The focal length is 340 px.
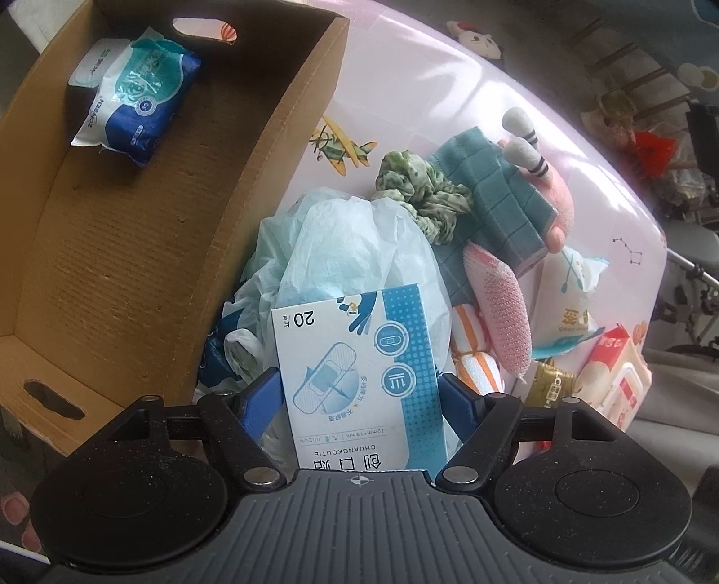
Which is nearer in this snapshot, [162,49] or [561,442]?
[561,442]

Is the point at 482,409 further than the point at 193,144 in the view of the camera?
No

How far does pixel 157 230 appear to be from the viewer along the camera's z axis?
0.262 metres

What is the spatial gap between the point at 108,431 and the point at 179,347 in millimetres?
104

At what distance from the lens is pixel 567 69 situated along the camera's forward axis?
836mm

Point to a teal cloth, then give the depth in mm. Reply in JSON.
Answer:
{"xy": [499, 198], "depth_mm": 253}

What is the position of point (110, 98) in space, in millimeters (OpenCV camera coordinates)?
(-214, -172, 187)

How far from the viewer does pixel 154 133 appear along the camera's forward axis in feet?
0.751

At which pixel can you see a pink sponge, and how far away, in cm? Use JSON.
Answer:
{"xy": [503, 315], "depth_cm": 24.3}

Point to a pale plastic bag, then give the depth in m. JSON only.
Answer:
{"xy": [355, 252], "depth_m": 0.175}

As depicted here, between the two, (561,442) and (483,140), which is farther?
(483,140)

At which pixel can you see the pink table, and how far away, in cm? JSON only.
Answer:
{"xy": [450, 86], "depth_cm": 30.1}

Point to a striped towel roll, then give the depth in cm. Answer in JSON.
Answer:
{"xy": [477, 360], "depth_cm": 24.2}

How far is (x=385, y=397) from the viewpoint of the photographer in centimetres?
13.3

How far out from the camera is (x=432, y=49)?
296 millimetres

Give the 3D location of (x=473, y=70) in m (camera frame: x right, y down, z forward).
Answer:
(0.129, -0.264, 0.307)

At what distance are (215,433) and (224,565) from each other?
0.041m

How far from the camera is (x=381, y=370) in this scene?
5.30 inches

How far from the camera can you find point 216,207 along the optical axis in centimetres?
27.2

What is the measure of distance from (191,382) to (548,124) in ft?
1.488

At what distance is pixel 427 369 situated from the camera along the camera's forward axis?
0.442ft

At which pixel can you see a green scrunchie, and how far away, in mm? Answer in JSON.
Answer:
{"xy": [423, 198], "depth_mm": 261}
